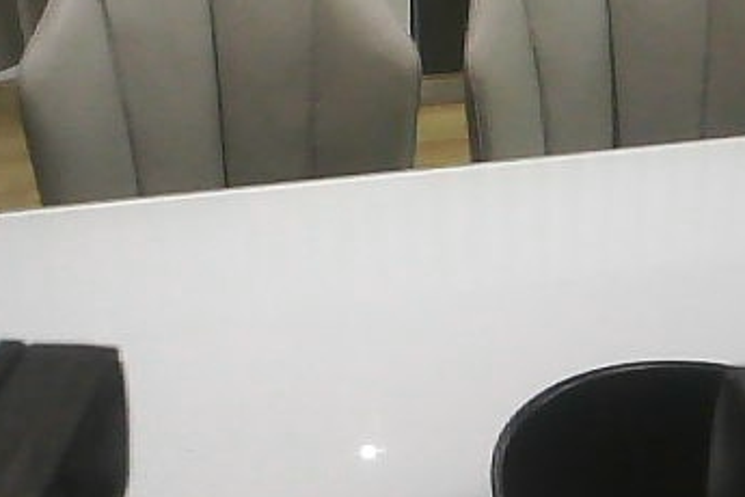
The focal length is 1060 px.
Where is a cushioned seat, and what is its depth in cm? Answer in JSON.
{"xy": [214, 50], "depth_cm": 127.2}
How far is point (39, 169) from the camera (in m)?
1.147
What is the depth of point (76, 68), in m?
1.153
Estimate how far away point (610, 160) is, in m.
0.967
